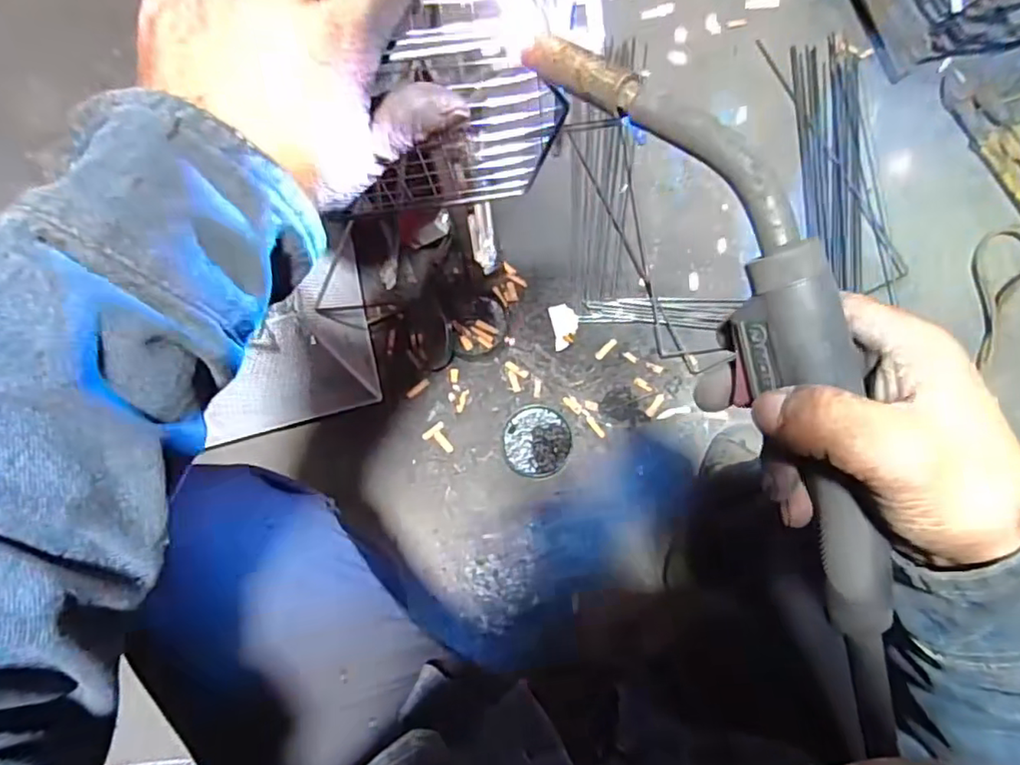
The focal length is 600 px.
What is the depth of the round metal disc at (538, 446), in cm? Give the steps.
Opposite edges: (538, 404), (538, 479)
True size ≈ 10.1 cm
Size in the image = 479 − 404 = 75 px
Depth = focal length × true size / size in the image = 600 × 10.1 / 75 = 80.8 cm
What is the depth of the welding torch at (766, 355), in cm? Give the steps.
Opposite edges: (561, 38), (896, 757)
True size ≈ 30.8 cm
Size in the image = √((896 − 561)² + (757 − 38)²) = 793 px
Depth = focal length × true size / size in the image = 600 × 30.8 / 793 = 23.3 cm
